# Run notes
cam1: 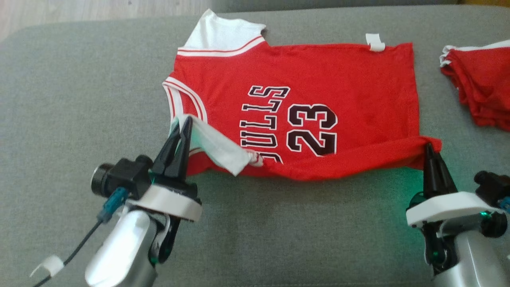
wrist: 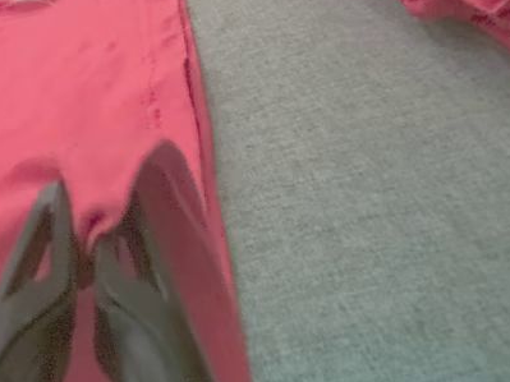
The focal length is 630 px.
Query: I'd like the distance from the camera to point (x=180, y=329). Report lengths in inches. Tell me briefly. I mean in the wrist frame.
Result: Point (x=180, y=329) appears at a camera distance of 3.0in.
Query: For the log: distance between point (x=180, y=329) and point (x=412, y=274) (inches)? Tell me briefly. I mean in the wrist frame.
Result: Straight-line distance, point (x=180, y=329) to point (x=412, y=274): 3.9in.
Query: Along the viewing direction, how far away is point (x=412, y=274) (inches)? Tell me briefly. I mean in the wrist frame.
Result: Point (x=412, y=274) sits 6.5in from the camera.
